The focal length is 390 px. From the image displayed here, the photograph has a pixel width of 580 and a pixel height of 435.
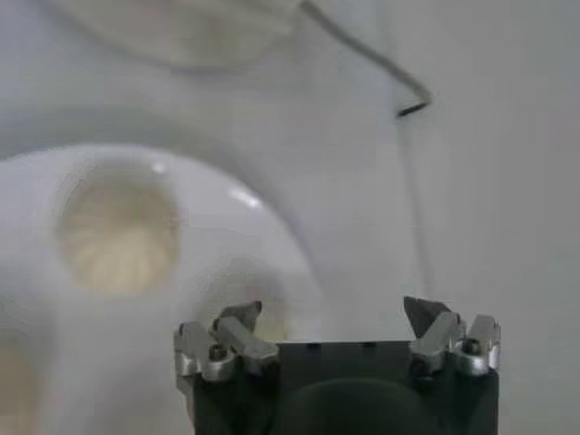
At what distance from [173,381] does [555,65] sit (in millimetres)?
495

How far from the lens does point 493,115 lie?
20.05 inches

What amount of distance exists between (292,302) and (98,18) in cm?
29.2

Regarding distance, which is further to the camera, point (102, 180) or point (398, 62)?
point (398, 62)

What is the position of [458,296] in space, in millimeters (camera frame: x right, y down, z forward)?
(237, 110, 525)

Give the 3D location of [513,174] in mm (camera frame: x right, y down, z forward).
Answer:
(280, -54, 464)

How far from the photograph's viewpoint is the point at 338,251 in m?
0.42

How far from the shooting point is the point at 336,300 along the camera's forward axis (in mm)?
404

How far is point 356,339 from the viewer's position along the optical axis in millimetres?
407

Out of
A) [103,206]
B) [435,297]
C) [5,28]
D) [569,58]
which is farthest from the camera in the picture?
[435,297]

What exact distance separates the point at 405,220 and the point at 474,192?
129 mm

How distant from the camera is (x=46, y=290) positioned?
10.62 inches

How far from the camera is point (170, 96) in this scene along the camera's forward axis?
36.2 cm

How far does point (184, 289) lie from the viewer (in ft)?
1.05

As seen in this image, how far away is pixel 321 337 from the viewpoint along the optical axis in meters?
0.36

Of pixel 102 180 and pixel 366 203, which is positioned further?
pixel 366 203

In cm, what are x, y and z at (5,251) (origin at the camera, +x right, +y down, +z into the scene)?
(-17.9, 2.1, 26.0)

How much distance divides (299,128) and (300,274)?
17.1 centimetres

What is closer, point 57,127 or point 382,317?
point 57,127

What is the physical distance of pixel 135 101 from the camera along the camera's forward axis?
1.124ft

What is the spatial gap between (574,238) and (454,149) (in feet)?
0.78

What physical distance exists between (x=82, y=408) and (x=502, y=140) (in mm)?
523

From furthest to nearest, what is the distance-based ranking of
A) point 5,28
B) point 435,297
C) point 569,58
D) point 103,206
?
1. point 435,297
2. point 569,58
3. point 5,28
4. point 103,206
